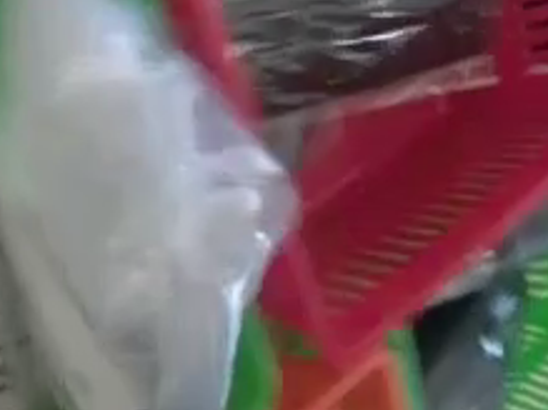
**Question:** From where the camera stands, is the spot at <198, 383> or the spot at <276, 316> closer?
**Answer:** The spot at <198, 383>.

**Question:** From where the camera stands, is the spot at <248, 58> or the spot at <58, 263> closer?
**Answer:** The spot at <58, 263>.

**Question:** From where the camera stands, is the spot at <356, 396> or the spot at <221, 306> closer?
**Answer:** The spot at <221, 306>.

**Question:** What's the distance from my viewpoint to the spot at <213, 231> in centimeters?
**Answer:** 10.0 centimetres.

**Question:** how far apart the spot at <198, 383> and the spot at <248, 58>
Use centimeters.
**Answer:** 13.1 centimetres.

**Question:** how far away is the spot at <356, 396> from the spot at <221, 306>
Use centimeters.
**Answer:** 13.7 centimetres.

